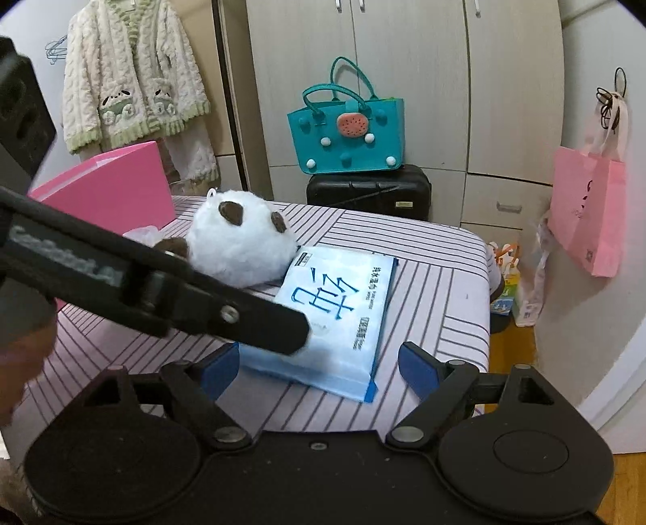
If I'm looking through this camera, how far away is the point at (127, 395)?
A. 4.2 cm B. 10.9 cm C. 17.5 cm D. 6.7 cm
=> D
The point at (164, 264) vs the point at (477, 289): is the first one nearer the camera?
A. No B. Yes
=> B
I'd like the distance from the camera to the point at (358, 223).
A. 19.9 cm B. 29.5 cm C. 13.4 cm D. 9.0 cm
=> B
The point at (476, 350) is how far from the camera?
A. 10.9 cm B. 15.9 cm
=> B
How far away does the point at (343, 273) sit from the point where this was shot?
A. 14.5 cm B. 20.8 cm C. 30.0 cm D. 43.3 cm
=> B
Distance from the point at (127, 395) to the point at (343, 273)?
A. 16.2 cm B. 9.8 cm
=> A
